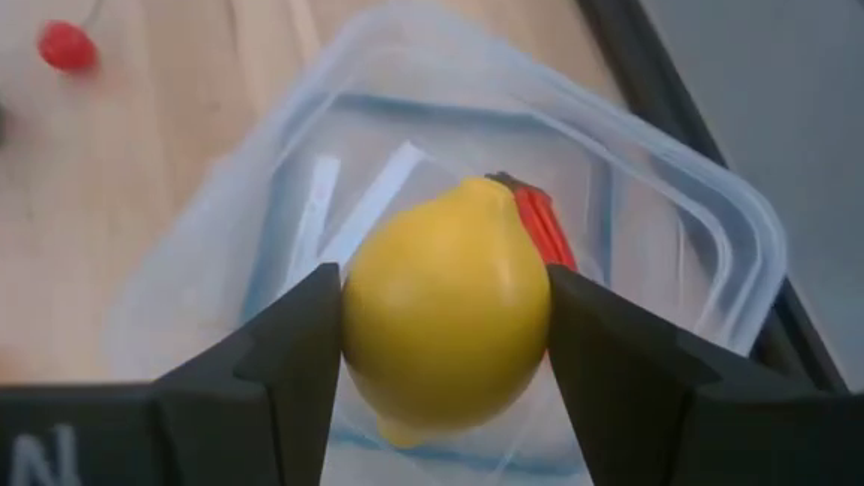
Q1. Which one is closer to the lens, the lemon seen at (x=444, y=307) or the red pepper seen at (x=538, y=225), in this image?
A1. the lemon

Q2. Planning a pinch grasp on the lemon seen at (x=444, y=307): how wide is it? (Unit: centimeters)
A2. 4.1 centimetres

